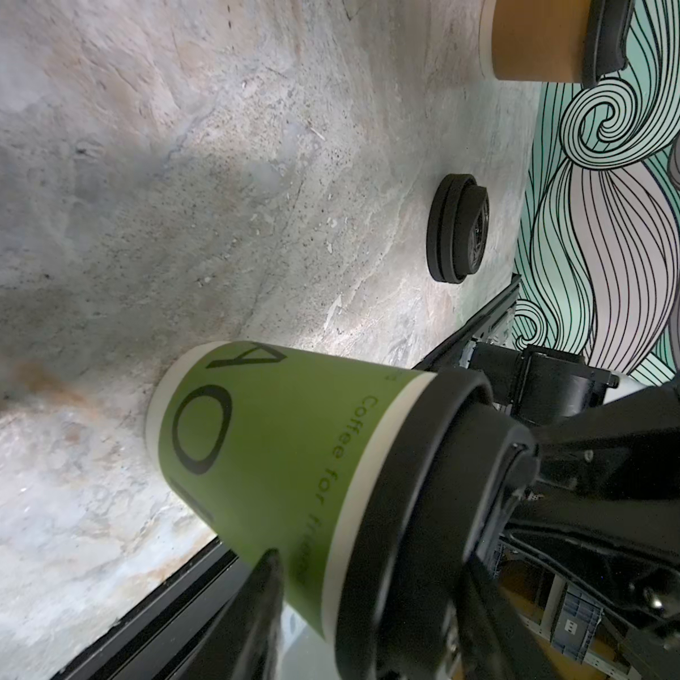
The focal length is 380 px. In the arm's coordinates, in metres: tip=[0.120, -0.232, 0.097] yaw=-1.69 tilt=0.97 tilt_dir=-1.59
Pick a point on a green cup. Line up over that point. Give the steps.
Green cup: pixel (273, 448)
Where the gripper would land: (229, 490)
Error right in the image ~ 0.004 m
Error up in the image ~ 0.020 m
Image right, in the arm's axes = (cos(yaw), sin(yaw)) = (cos(-1.69), sin(-1.69)) = (-0.119, -0.993)
Image up, in the arm's axes = (-sin(yaw), cos(yaw)) = (0.993, -0.119)
Move = error right * image right + error up * image up = 0.004 * (-0.119, -0.993) + 0.020 * (0.993, -0.119) = (0.019, -0.006) m
Goal = tip + move = (0.120, -0.232) + (0.019, -0.006) = (0.139, -0.238) m
Distance to move = sqrt(0.019**2 + (-0.006)**2) = 0.01992 m
Already lined up (within 0.02 m)? 0.01992 < 0.02, so yes
